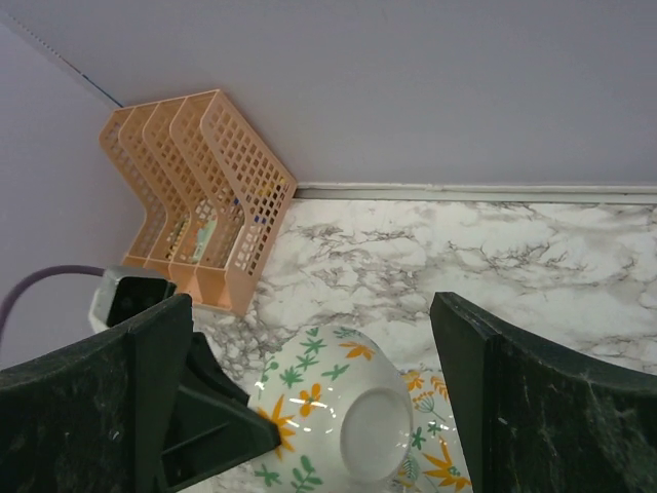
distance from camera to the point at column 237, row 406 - 245 millimetres
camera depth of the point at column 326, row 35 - 531 millimetres
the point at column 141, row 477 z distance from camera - 106 millimetres
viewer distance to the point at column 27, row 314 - 757 millimetres
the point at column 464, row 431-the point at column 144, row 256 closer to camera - the point at column 464, row 431
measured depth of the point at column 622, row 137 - 518 millimetres
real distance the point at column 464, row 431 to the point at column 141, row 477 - 90 millimetres
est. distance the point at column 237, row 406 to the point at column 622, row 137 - 568 millimetres
